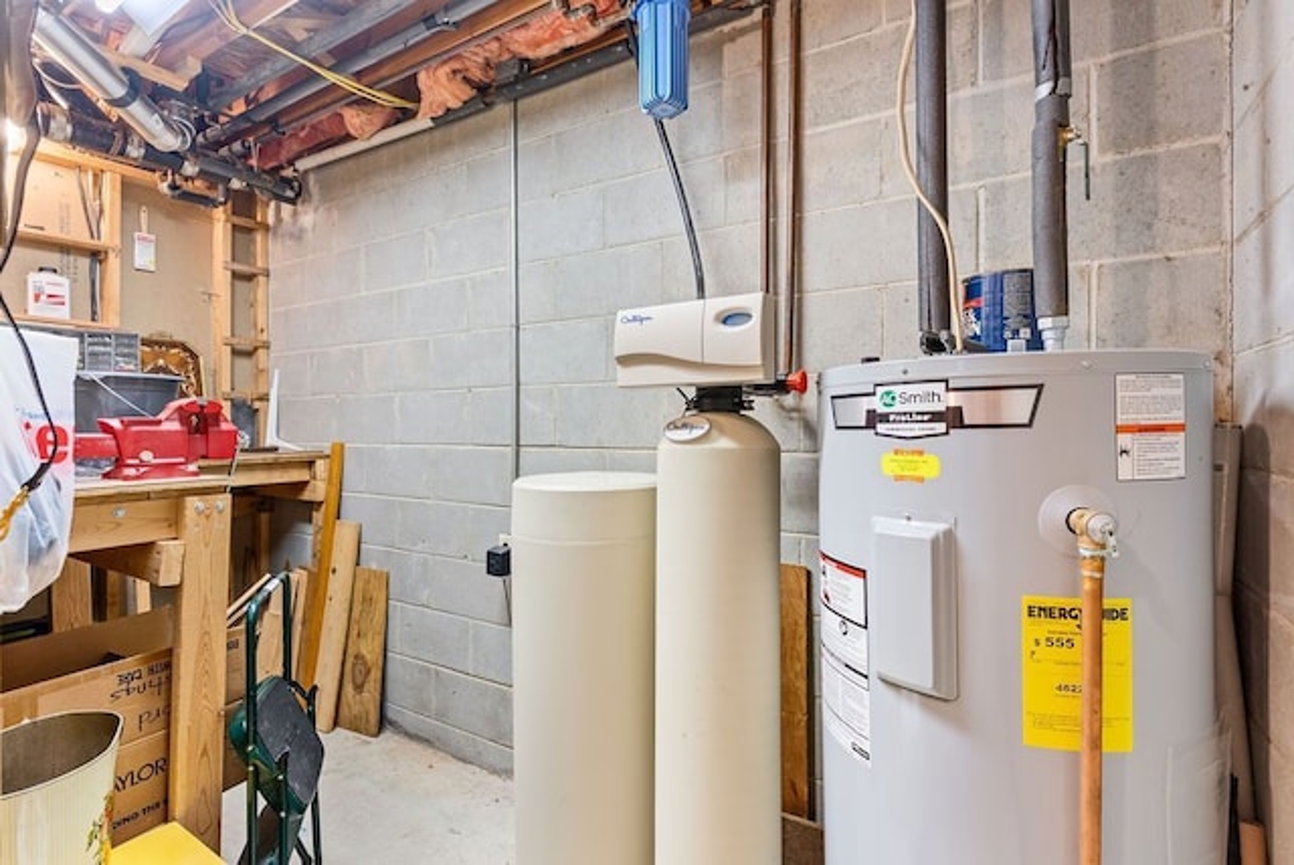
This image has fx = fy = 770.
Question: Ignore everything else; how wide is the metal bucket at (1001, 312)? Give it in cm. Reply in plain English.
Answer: Somewhere near 16 cm.

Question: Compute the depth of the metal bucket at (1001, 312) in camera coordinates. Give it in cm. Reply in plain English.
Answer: Close to 145 cm.

